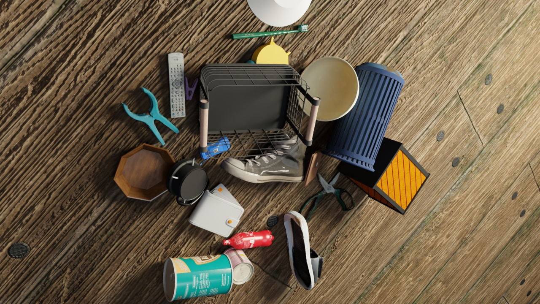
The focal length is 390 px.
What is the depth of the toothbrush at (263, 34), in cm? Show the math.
Opposite edges: (231, 36), (307, 27)
Real size parallel to the image plane ~ 17.1 cm
Apparent size = sqrt((307 - 231)**2 + (36 - 27)**2) = 77 px
Distance = focal length * real size / apparent size = 390 * 17.1 / 77 = 86.6 cm
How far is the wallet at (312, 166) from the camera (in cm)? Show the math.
Opposite edges: (317, 150), (306, 185)
Real size parallel to the image plane ~ 9.6 cm
Apparent size = sqrt((317 - 306)**2 + (185 - 150)**2) = 37 px
Distance = focal length * real size / apparent size = 390 * 9.6 / 37 = 101.2 cm
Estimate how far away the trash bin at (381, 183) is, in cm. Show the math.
Opposite edges: (341, 161), (404, 213)
Real size parallel to the image plane ~ 22.9 cm
Apparent size = sqrt((404 - 341)**2 + (213 - 161)**2) = 82 px
Distance = focal length * real size / apparent size = 390 * 22.9 / 82 = 108.9 cm
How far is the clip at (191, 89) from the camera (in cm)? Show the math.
Opposite edges: (186, 77), (187, 100)
Real size parallel to the image plane ~ 5.0 cm
Apparent size = sqrt((187 - 186)**2 + (100 - 77)**2) = 23 px
Distance = focal length * real size / apparent size = 390 * 5.0 / 23 = 84.8 cm
